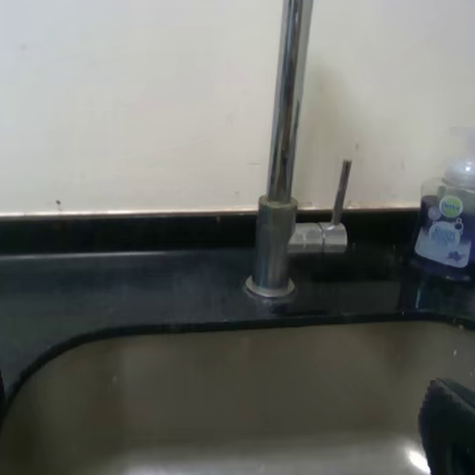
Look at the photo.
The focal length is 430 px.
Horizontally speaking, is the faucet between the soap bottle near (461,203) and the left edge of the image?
yes
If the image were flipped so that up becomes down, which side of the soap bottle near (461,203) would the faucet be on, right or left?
left
